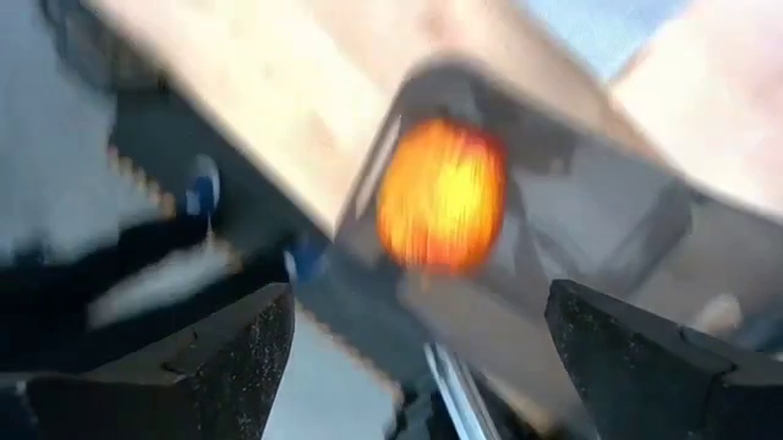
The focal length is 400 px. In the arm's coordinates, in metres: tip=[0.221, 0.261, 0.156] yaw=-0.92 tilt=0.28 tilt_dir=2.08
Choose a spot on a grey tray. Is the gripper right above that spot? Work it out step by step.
Grey tray: at (589, 220)
Going straight down, the gripper lands at: (467, 193)
Offset right in the picture ≈ 0.075 m
Offset up in the picture ≈ -0.027 m
Picture right, in the arm's axes = (cos(yaw), sin(yaw)) = (cos(-0.92), sin(-0.92)) = (0.606, -0.796)
Picture up, in the arm's axes = (-sin(yaw), cos(yaw)) = (0.796, 0.606)
Move = offset right · picture right + offset up · picture up = 0.075 · (0.606, -0.796) + (-0.027) · (0.796, 0.606) = (0.024, -0.076) m
Target = tip + move = (0.221, 0.261) + (0.024, -0.076) = (0.245, 0.185) m
Distance to move = √(0.024² + (-0.076)²) = 0.080 m
Lined up (within 0.02 m)? 0.080 ≥ 0.02, so no
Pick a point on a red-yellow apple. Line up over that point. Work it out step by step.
Red-yellow apple: at (441, 196)
Going straight down, the gripper lands at: (467, 193)
Offset right in the picture ≈ -0.014 m
Offset up in the picture ≈ -0.002 m
Picture right, in the arm's axes = (cos(yaw), sin(yaw)) = (cos(-0.92), sin(-0.92)) = (0.606, -0.796)
Picture up, in the arm's axes = (-sin(yaw), cos(yaw)) = (0.796, 0.606)
Move = offset right · picture right + offset up · picture up = -0.014 · (0.606, -0.796) + (-0.002) · (0.796, 0.606) = (-0.010, 0.010) m
Target = tip + move = (0.221, 0.261) + (-0.010, 0.010) = (0.211, 0.271) m
Distance to move = √((-0.010)² + 0.010²) = 0.014 m
Lined up before the move (within 0.02 m)? 0.014 < 0.02, so yes
